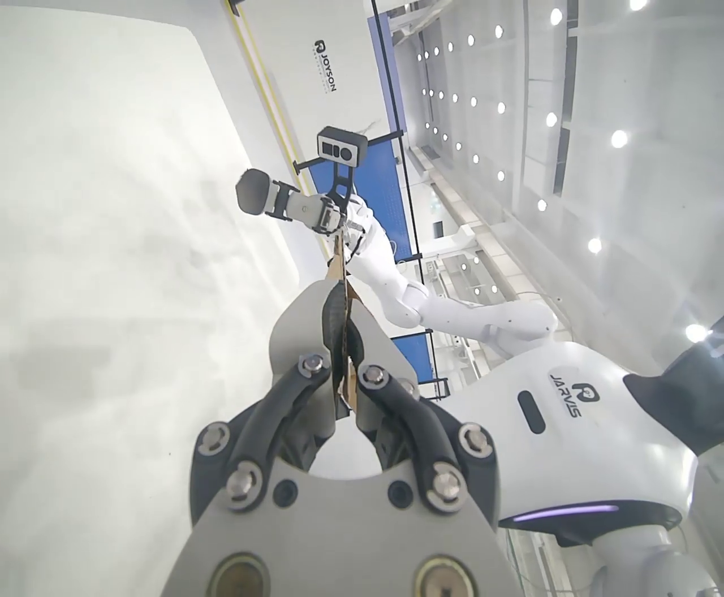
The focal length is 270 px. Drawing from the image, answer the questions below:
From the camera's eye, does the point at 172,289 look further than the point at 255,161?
No

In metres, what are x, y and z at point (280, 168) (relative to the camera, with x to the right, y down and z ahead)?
(-0.620, -1.271, 2.518)

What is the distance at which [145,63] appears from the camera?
34.5cm

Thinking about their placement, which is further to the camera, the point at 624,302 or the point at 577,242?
the point at 577,242

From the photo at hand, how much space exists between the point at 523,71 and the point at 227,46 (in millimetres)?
4856

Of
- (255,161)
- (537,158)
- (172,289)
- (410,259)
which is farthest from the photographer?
(537,158)

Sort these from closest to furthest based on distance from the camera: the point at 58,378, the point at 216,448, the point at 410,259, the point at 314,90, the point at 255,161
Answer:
the point at 216,448
the point at 58,378
the point at 255,161
the point at 314,90
the point at 410,259

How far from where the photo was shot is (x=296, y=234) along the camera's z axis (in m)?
2.584

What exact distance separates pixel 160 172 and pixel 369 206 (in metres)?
2.996

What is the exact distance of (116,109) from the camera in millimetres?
295

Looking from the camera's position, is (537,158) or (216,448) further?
(537,158)

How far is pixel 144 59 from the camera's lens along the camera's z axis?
0.345 meters

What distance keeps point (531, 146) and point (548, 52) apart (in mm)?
1360

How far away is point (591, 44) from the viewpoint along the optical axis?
301.8cm

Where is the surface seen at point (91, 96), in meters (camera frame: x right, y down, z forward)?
(-0.277, -0.225, 0.264)

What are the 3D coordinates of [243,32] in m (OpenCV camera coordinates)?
(-0.895, -2.362, 2.195)

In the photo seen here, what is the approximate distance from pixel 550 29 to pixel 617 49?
1216 millimetres

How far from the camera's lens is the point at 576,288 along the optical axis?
4.437m

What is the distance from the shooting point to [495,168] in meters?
5.630

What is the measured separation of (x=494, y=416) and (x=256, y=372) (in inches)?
16.59

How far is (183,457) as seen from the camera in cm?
30.8

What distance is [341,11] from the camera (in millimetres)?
2084

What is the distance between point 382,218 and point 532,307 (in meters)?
2.844
